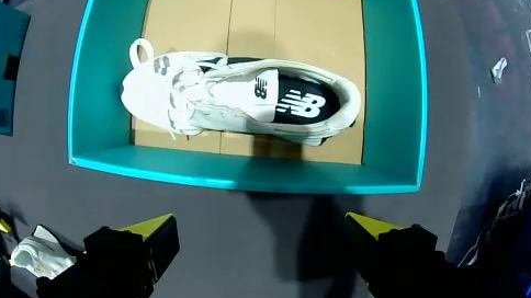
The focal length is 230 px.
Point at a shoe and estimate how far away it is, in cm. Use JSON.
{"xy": [188, 93], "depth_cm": 23.2}
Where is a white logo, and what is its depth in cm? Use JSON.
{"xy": [305, 106], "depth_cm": 27.4}
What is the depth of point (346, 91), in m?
0.209
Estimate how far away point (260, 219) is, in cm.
33.0
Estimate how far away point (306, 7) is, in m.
0.316
